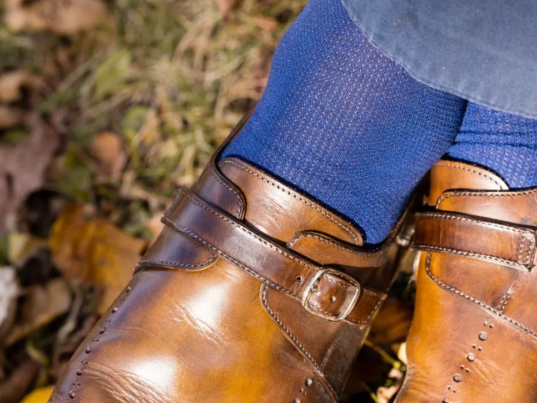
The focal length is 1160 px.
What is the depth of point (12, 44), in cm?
68.7
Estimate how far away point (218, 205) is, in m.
0.450
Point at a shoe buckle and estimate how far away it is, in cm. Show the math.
Pixel: (339, 284)
Edges: (302, 298), (360, 289)
Apparent span = √((360 − 302)² + (298 − 289)²) = 59 px
Real span ≈ 2.3 cm
Depth = focal length × real span ÷ apparent span = 1160 × 2.3 ÷ 59 = 45.2 cm
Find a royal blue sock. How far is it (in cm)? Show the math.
Pixel: (346, 120)
Edges: (284, 35), (404, 205)
Apparent span = √((404 − 284)² + (205 − 35)²) = 208 px
Real span ≈ 8.3 cm
Depth = focal length × real span ÷ apparent span = 1160 × 8.3 ÷ 208 = 46.3 cm
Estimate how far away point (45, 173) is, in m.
0.628
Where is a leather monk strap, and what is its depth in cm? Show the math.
Pixel: (273, 262)
Edges: (171, 205), (371, 314)
Apparent span = √((371 − 171)² + (314 − 205)²) = 228 px
Real span ≈ 8.7 cm
Depth = focal length × real span ÷ apparent span = 1160 × 8.7 ÷ 228 = 44.3 cm
